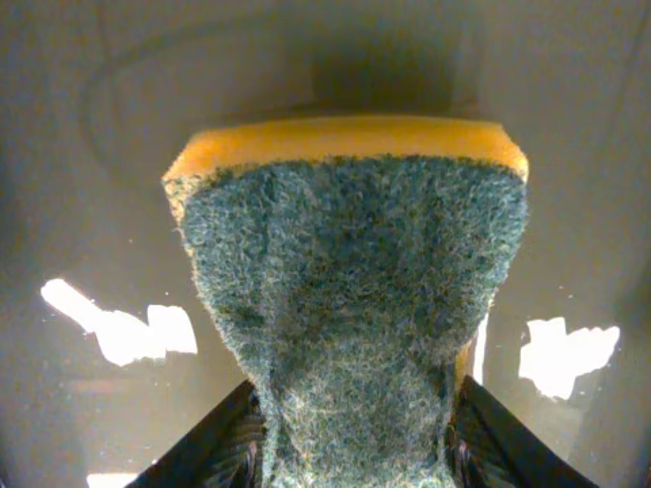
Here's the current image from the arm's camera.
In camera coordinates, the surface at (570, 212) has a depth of 8.3 centimetres.
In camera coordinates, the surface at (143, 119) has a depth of 8.4 centimetres.
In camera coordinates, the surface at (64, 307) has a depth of 10.4 centimetres.
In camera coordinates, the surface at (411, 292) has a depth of 7.0 centimetres.
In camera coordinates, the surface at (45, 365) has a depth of 11.2 centimetres.
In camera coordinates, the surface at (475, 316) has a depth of 7.2 centimetres.
